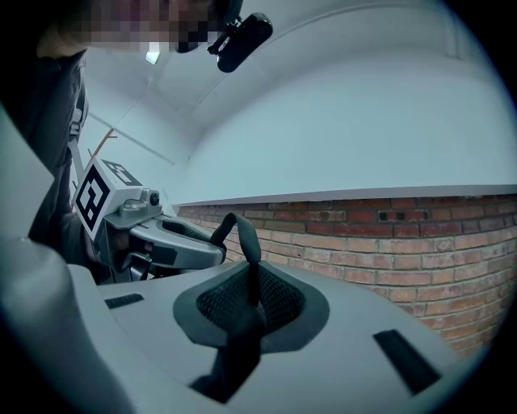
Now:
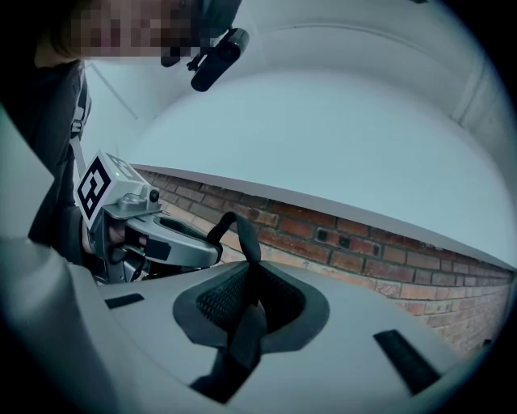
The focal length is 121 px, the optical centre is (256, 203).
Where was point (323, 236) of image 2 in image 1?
[384, 216]
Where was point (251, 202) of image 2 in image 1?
[319, 207]
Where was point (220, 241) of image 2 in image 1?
[303, 244]
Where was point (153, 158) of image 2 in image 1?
[214, 194]
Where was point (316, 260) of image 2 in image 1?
[384, 237]
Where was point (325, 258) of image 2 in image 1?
[390, 233]
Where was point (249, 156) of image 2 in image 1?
[311, 172]
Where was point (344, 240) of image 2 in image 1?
[400, 214]
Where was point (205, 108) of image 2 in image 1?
[242, 140]
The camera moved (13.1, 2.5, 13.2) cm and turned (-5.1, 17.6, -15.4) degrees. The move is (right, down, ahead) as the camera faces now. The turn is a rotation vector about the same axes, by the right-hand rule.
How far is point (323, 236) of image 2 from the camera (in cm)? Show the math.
Match in image 1: (384, 216)
Lens distortion: too large to triangulate
Depth ≈ 35.1 cm
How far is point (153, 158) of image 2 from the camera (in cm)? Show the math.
Match in image 1: (214, 194)
Lens distortion: too large to triangulate
Depth ≈ 64.3 cm
